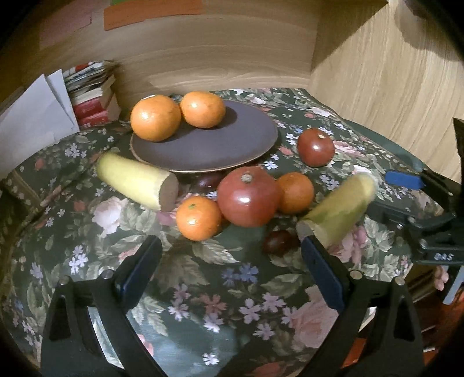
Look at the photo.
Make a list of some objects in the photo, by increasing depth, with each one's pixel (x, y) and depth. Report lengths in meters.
- large red tomato: [248, 197]; 0.119 m
- large red tomato: [315, 148]; 0.177 m
- dark gray plate: [245, 133]; 0.238 m
- red book: [112, 113]; 0.260 m

